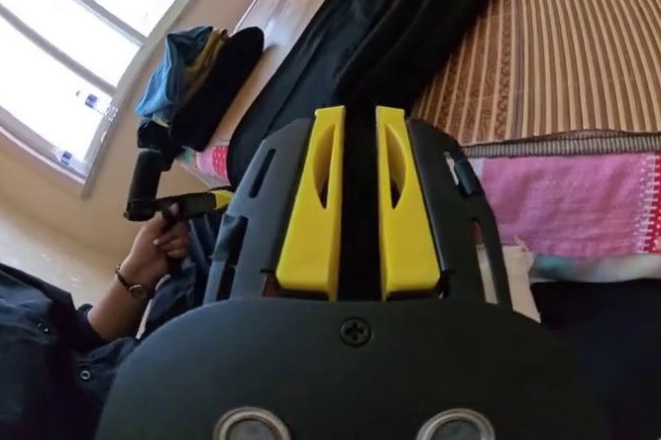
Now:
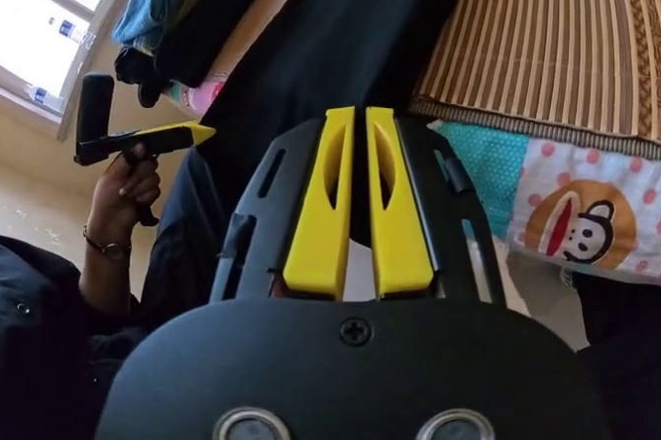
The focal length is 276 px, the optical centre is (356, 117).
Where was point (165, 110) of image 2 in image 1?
[178, 173]
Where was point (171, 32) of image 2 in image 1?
[182, 108]
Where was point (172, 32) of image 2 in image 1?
[182, 108]
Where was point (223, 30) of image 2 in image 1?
[222, 107]
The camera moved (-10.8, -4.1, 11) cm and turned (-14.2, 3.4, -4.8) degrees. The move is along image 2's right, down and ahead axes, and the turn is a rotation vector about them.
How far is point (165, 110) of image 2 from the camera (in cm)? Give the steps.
Same point in image 1: (178, 173)
Lens distortion: too large to triangulate
Estimated depth: about 134.1 cm
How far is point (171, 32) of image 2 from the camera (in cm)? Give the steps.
Same point in image 1: (182, 108)
Lens distortion: too large to triangulate
Estimated depth: about 47.5 cm
